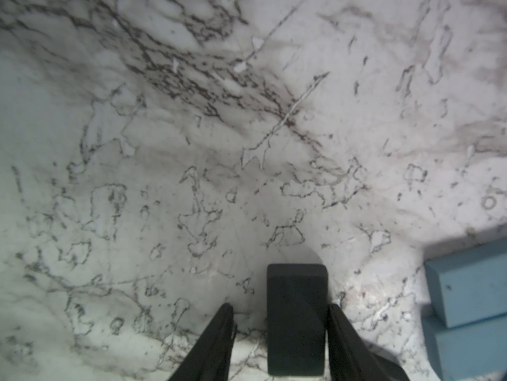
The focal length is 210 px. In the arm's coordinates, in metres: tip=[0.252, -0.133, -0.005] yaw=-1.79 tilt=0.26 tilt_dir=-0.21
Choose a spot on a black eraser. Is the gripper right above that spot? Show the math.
Black eraser: at (296, 316)
Going straight down, the gripper lands at: (276, 314)
Offset right in the image ≈ 0.008 m
Offset up in the image ≈ 0.006 m
Image right, in the arm's axes = (cos(yaw), sin(yaw)) = (cos(-1.79), sin(-1.79)) = (-0.217, -0.976)
Image up, in the arm's axes = (-sin(yaw), cos(yaw)) = (0.976, -0.217)
Move = offset right × image right + offset up × image up = 0.008 × (-0.217, -0.976) + 0.006 × (0.976, -0.217) = (0.004, -0.009) m
New position = tip + move = (0.252, -0.133) + (0.004, -0.009) = (0.256, -0.142) m
Distance to move = √(0.004² + (-0.009)²) = 0.010 m
Lined up (within 0.02 m)? 0.010 < 0.02, so yes
